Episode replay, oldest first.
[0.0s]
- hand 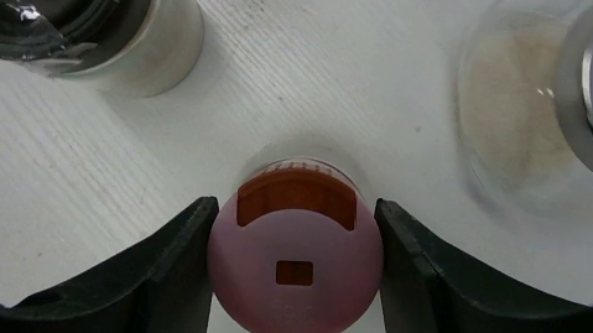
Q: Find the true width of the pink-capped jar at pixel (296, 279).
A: Maybe 4.5 centimetres.
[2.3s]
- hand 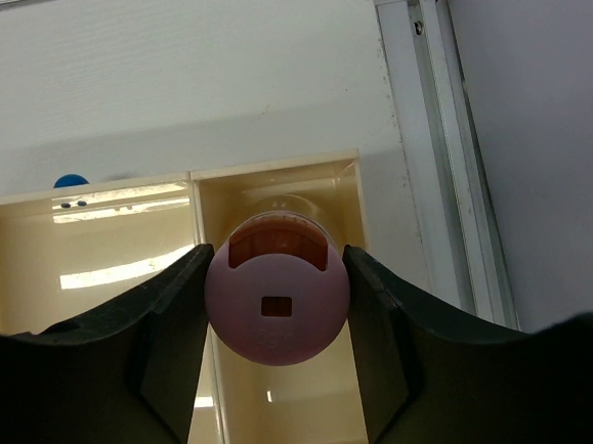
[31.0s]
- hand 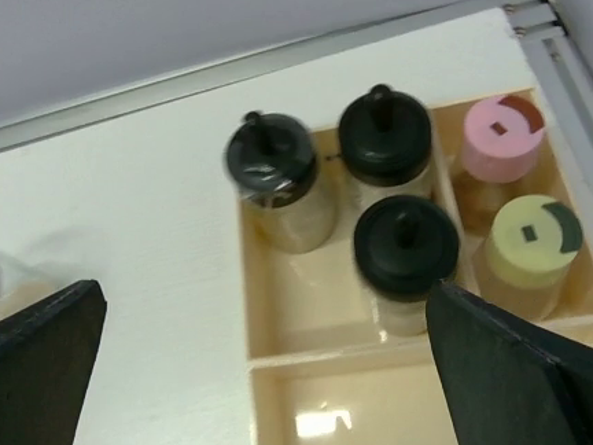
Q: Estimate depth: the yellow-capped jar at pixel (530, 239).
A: Estimated at 29.9 centimetres.
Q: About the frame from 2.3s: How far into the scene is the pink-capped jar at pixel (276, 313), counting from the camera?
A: 11.9 centimetres or so.
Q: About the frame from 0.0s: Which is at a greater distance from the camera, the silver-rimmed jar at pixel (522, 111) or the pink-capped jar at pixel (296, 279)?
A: The silver-rimmed jar is farther.
